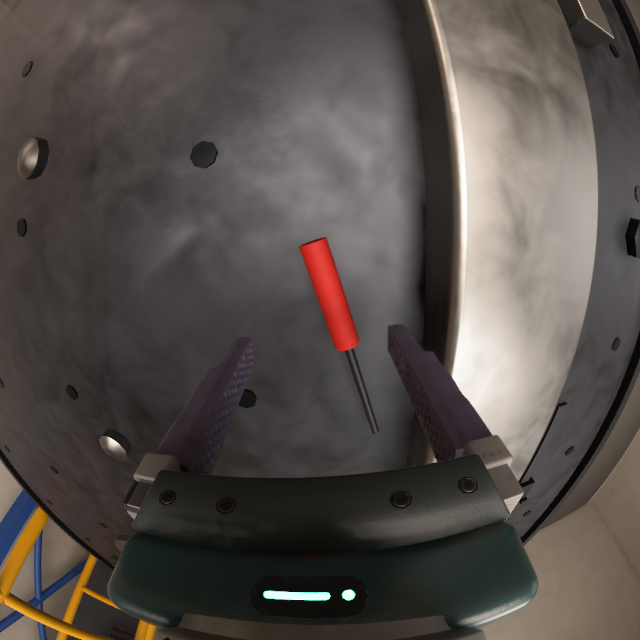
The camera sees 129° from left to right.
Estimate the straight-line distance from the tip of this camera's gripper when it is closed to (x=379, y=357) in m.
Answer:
0.107

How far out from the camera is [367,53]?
15.6cm

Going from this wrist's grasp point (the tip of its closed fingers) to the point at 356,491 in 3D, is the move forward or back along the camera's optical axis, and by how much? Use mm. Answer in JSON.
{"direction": "back", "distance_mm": 116}

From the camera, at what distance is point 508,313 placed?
178mm

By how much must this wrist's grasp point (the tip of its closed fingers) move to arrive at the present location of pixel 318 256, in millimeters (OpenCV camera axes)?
(-1, -60, 34)

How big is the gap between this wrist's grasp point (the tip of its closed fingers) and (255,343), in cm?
10.1

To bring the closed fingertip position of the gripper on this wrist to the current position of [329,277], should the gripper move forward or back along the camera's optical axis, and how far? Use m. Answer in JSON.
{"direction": "forward", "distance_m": 0.040}

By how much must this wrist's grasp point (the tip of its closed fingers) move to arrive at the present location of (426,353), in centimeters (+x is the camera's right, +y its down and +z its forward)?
(4.9, 0.1, -4.3)

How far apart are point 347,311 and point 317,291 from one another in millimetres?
29

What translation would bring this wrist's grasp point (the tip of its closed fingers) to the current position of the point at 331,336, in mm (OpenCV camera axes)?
(9, -1, 66)

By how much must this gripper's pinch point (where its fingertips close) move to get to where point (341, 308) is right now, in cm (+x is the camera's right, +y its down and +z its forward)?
(1.6, -2.3, 5.0)

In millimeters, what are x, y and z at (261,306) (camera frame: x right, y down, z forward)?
(-50, -11, 237)

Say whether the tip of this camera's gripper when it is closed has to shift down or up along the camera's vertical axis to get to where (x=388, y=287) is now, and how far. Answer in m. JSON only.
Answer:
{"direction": "up", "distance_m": 0.041}

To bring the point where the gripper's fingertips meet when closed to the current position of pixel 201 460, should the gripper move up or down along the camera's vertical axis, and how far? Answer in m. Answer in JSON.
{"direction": "down", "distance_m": 0.033}

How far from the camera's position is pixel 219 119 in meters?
0.177

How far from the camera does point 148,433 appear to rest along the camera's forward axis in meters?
0.296

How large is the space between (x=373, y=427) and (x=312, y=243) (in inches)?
7.47

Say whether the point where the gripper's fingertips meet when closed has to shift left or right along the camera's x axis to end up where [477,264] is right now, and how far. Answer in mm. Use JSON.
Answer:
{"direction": "right", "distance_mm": 104}

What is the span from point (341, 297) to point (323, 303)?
0.015 m

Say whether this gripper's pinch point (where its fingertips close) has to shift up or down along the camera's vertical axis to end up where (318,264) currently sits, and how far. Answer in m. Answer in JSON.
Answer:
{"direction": "up", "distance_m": 0.055}
